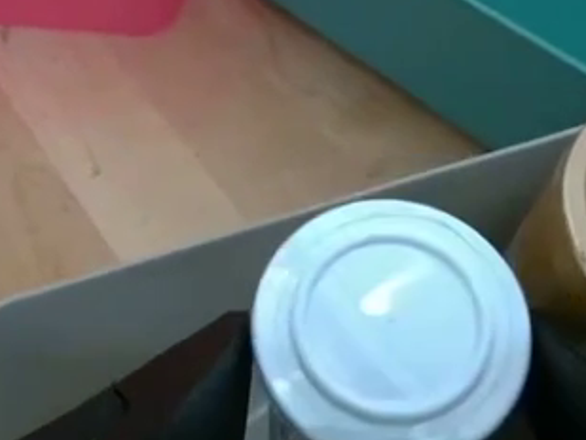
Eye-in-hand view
Let me know the depth of the spot at (448, 38). I need it in millimeters. Answer: 194 millimetres
Compute the depth difference, the spot at (311, 25) minus the spot at (190, 420). I need it in millimeters. Answer: 192 millimetres
how far between the spot at (393, 349) and the spot at (448, 38)
I need it in millimeters. Answer: 137 millimetres
Are the camera and the spot at (2, 59) separated by more than 500 millimetres? Answer yes or no. Answer: no
Figure out the depth difference between the spot at (353, 156) and the closer spot at (393, 349)
I need it in millimeters. Answer: 160 millimetres
How far is the spot at (2, 40) from me, looking through this camera? I need it in millimeters. Answer: 279 millimetres
Distance between the spot at (353, 156) and the spot at (311, 25) please
I need it in millimeters. Answer: 63 millimetres
What's the spatial distance between the spot at (2, 59) and the spot at (190, 420)? I need it in millimeters. Answer: 249 millimetres
